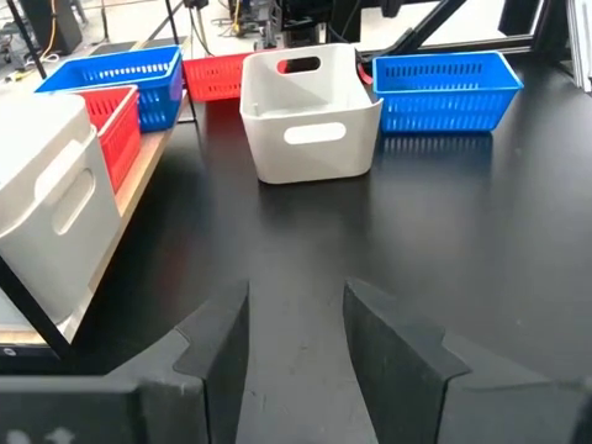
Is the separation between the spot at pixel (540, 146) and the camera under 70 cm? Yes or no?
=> yes
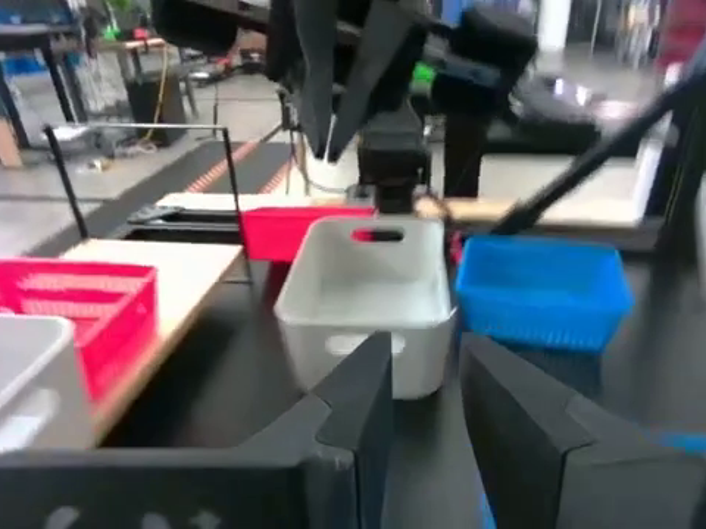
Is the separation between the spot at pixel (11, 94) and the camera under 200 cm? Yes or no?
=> no
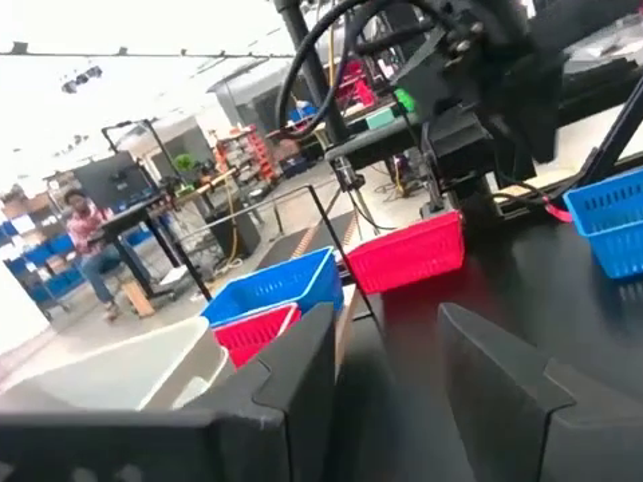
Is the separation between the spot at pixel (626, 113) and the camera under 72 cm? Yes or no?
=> yes
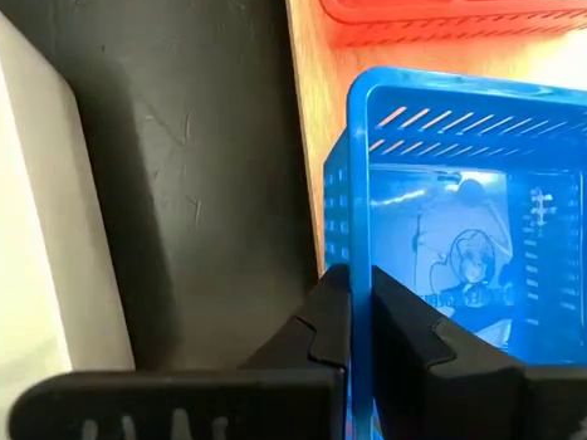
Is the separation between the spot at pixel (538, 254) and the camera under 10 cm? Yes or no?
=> no
